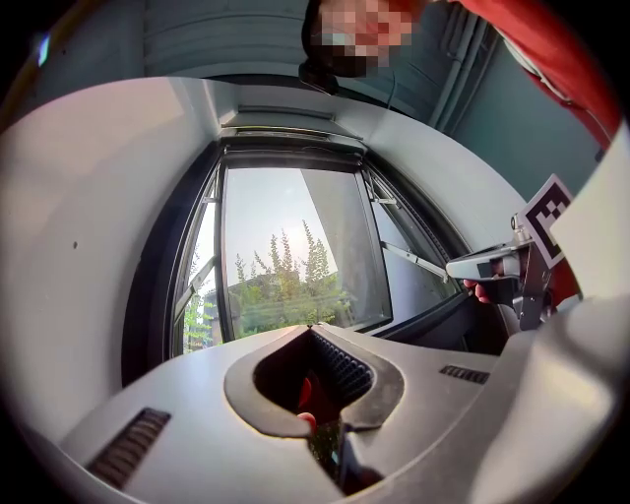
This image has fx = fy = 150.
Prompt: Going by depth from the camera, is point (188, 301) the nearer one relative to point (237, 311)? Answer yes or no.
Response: Yes

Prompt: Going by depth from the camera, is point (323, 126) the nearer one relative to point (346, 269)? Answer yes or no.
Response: No

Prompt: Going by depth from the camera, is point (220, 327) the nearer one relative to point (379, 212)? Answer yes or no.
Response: Yes

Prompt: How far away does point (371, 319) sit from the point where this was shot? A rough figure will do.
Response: 61 cm

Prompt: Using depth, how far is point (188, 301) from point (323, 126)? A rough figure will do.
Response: 112 cm

